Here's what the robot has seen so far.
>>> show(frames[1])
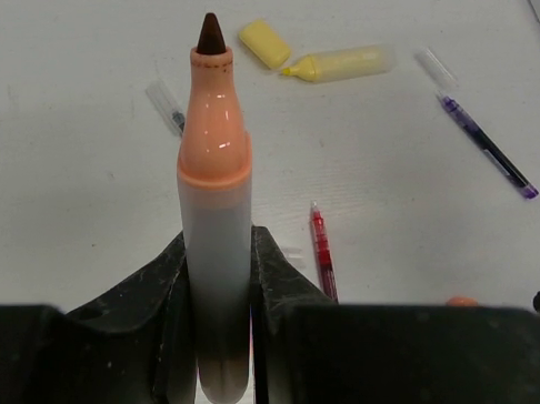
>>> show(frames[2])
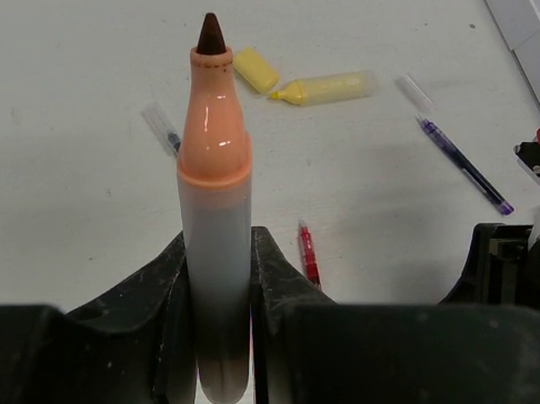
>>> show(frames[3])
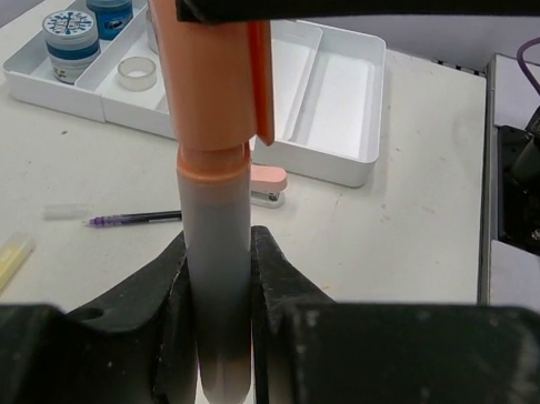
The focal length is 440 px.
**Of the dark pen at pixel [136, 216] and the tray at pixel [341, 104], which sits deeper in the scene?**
The tray.

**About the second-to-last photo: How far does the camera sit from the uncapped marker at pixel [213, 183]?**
Roughly 8.1 centimeters.

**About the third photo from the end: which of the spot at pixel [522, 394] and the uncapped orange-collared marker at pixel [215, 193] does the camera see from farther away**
The uncapped orange-collared marker at pixel [215, 193].

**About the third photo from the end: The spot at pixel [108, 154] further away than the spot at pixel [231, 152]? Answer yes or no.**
Yes.

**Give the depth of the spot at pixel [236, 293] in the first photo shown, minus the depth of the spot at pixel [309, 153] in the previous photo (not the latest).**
-29.3 centimeters.

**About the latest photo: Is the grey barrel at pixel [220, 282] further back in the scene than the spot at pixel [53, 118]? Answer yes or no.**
No.

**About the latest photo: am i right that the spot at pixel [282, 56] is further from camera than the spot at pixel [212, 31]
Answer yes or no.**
Yes.

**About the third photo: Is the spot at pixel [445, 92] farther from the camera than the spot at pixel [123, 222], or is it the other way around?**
The spot at pixel [445, 92].

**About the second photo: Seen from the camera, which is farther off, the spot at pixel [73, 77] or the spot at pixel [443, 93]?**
The spot at pixel [443, 93].

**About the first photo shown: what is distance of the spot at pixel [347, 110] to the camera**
Roughly 36.9 centimeters.

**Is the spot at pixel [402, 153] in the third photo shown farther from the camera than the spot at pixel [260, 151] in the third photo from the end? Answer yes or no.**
Yes.

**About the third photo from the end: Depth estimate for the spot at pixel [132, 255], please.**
Roughly 30.8 centimeters.

